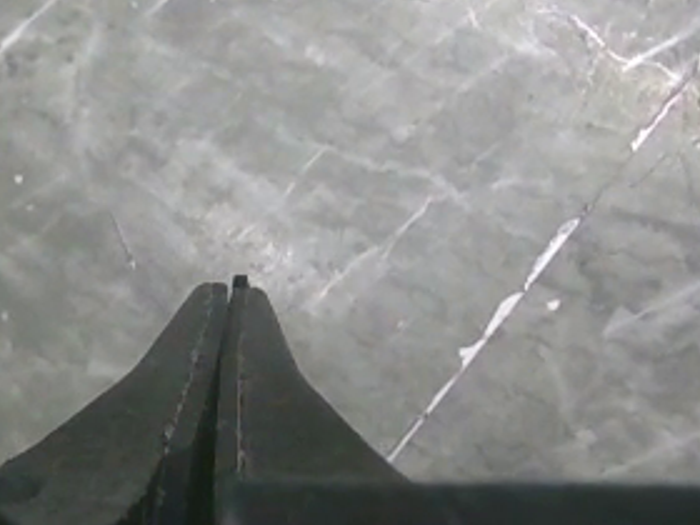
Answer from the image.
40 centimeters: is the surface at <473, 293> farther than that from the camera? Nope.
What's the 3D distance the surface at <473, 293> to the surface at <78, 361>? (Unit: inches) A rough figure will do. 5 inches.
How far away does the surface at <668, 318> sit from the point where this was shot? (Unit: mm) 234 millimeters.
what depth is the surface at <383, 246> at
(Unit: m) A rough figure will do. 0.26 meters.
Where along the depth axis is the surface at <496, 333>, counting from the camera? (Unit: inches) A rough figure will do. 10 inches.
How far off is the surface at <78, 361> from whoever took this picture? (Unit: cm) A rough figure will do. 30 centimeters.
